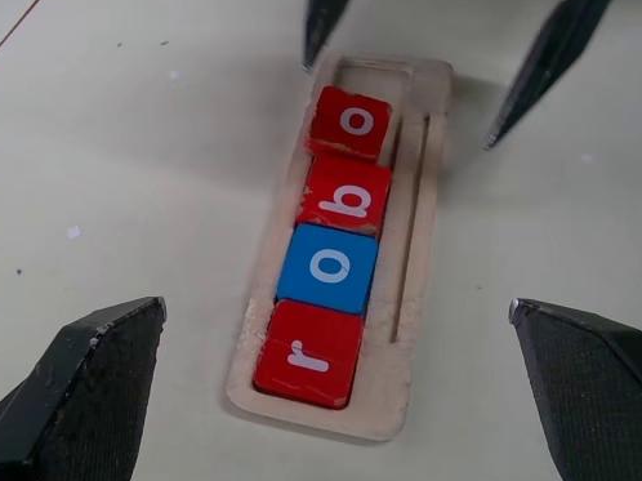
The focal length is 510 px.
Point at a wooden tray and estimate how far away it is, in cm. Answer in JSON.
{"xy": [411, 84], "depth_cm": 22.3}
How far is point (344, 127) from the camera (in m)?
0.20
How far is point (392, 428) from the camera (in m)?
0.16
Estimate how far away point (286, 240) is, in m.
0.19
